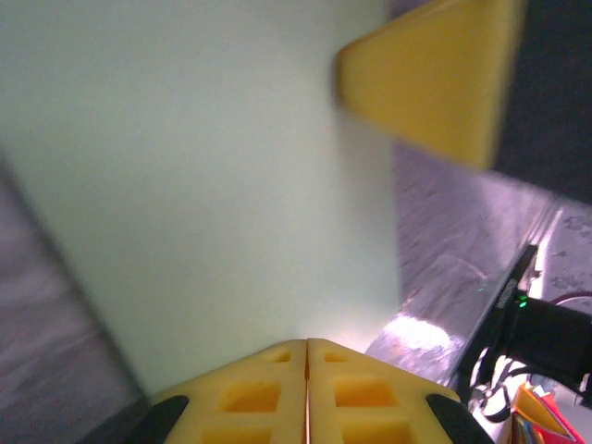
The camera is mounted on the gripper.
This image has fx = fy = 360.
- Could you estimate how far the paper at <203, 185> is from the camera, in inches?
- 2.8 inches
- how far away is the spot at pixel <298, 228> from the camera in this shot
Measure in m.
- 0.094 metres
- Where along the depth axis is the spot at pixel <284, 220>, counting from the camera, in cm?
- 9.0 centimetres
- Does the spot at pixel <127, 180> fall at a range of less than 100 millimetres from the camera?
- Yes
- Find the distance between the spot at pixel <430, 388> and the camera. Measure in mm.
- 65 millimetres
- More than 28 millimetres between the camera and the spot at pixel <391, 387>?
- Yes
